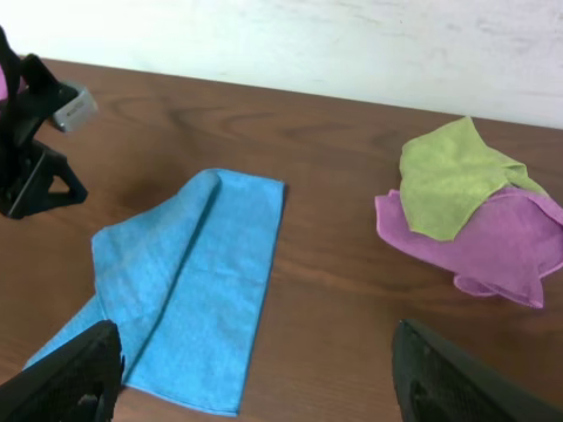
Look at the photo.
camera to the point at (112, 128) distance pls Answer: ~609mm
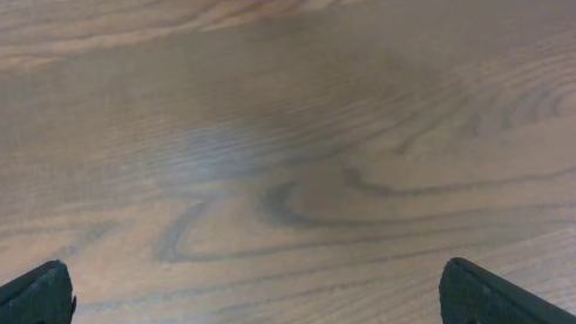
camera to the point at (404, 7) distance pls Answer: ~418mm
